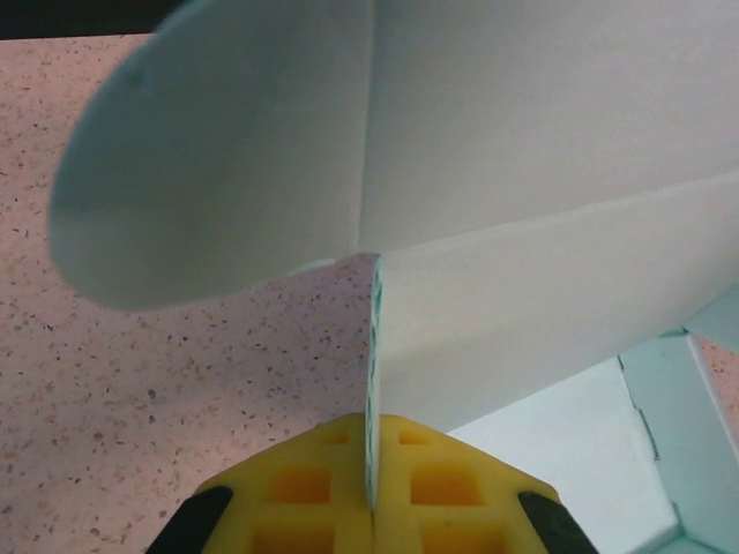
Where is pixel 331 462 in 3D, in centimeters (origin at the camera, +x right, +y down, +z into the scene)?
(-0.6, 2.9, 7.1)

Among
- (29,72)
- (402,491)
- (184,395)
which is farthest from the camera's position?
(29,72)

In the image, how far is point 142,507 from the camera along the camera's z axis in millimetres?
188

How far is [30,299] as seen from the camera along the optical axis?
0.726 ft

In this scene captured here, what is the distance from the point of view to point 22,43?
30.2 cm

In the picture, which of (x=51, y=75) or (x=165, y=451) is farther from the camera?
(x=51, y=75)

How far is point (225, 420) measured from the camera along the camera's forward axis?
0.209m

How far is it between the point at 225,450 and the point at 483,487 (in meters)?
0.168

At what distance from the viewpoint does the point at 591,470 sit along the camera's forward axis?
0.221 meters

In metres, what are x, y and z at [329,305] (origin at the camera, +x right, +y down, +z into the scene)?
(-0.022, 0.016, 0.246)

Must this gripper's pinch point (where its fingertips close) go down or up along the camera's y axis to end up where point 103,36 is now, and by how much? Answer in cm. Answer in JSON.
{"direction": "up", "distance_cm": 20.6}

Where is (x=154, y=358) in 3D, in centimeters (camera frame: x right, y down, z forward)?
(-10.5, 4.0, 21.8)

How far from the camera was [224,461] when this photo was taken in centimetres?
20.1

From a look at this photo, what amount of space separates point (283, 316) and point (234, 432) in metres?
0.062

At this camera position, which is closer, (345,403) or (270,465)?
(270,465)

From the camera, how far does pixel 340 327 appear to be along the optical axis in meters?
0.241

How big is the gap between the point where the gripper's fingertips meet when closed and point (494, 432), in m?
0.139

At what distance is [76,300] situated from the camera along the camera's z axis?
224 millimetres

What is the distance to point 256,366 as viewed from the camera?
22.4 cm

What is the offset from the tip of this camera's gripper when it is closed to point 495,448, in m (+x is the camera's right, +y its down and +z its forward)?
(0.058, 0.046, 0.115)

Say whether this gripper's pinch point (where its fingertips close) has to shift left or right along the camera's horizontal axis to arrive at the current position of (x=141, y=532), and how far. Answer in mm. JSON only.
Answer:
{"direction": "left", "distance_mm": 95}

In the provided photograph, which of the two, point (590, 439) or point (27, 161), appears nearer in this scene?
point (590, 439)

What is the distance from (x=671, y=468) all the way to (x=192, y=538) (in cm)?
25.1

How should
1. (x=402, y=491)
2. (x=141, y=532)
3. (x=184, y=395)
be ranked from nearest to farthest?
(x=402, y=491) → (x=141, y=532) → (x=184, y=395)

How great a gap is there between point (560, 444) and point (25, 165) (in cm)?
33.1

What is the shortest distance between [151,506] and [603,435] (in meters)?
0.218

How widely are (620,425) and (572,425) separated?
3.1cm
